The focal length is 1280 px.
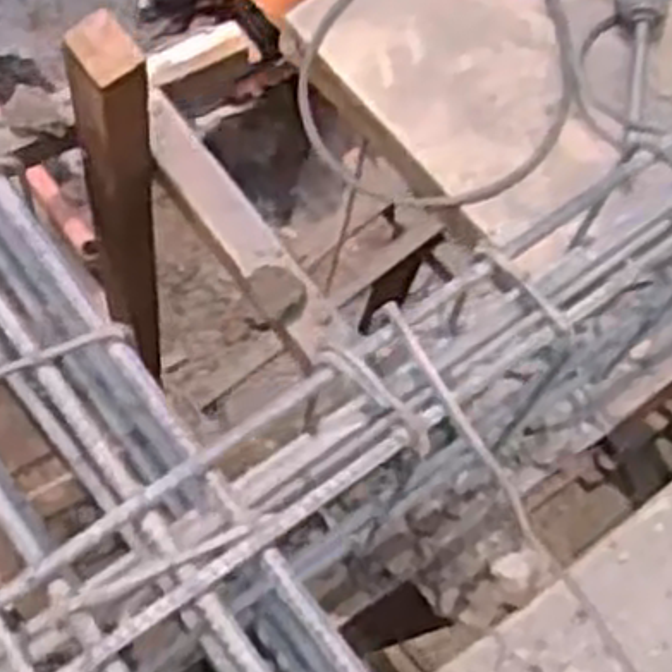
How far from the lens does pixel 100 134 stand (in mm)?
1250

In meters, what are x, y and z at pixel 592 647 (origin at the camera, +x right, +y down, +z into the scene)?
(0.223, 0.272, 1.133)

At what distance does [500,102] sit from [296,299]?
287mm

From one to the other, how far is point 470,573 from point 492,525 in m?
0.05

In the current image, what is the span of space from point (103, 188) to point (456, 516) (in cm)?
49.8

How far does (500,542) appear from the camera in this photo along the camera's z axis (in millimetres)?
1210

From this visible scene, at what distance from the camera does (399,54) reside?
4.248 ft

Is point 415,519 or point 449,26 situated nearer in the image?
point 415,519

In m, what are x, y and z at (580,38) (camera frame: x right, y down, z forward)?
(0.244, -0.299, 1.300)

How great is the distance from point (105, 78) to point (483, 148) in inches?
14.81

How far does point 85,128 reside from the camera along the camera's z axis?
48.84 inches

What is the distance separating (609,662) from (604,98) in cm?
54.6

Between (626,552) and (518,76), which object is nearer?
(626,552)

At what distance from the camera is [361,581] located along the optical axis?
117.2cm

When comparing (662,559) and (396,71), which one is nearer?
(662,559)

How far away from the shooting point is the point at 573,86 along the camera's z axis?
1.28m

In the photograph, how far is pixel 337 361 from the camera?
0.83 m

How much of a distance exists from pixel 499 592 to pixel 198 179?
0.52 m

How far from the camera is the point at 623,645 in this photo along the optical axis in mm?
1140

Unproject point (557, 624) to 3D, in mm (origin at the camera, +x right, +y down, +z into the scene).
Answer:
(194, 254, 1137)

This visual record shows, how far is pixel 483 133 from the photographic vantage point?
1272 mm
